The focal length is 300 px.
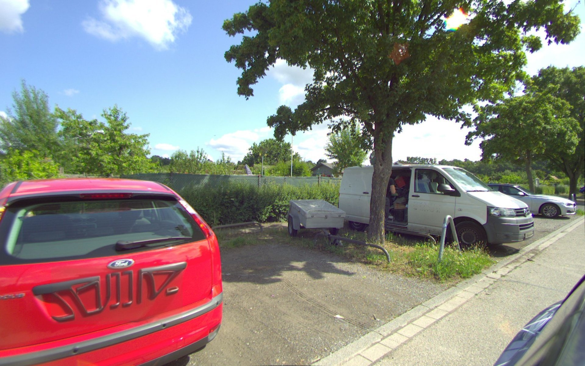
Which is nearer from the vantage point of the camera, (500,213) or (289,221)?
(500,213)

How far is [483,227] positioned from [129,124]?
527 inches

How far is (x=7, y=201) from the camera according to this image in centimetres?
203

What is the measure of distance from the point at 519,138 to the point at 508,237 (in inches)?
460

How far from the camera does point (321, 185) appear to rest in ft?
42.5

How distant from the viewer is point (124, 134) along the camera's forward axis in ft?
42.1

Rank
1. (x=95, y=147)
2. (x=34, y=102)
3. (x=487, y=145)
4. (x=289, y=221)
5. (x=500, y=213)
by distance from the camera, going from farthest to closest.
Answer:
1. (x=34, y=102)
2. (x=487, y=145)
3. (x=95, y=147)
4. (x=289, y=221)
5. (x=500, y=213)

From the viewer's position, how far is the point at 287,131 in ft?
30.3

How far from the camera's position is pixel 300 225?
7.49 meters

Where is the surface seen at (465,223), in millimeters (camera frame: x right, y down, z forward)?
(4243, 1022, 7259)

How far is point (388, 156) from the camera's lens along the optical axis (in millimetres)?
6606

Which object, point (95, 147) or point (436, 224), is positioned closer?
point (436, 224)

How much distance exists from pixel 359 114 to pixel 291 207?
3.45 metres

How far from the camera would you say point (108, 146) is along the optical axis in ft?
43.0

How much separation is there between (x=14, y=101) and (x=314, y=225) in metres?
25.9

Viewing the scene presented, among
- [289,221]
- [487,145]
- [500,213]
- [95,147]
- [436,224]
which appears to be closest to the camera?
[500,213]

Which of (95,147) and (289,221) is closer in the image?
(289,221)

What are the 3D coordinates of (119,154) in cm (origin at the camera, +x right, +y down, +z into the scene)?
(-784, -111, 1402)

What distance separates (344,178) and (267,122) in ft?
9.31

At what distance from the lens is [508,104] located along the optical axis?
15.4 meters

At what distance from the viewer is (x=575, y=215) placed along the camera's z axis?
13792 mm

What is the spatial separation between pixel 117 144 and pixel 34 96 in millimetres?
16232

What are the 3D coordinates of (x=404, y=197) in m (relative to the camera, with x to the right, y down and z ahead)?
(3.12, 0.46, 8.18)
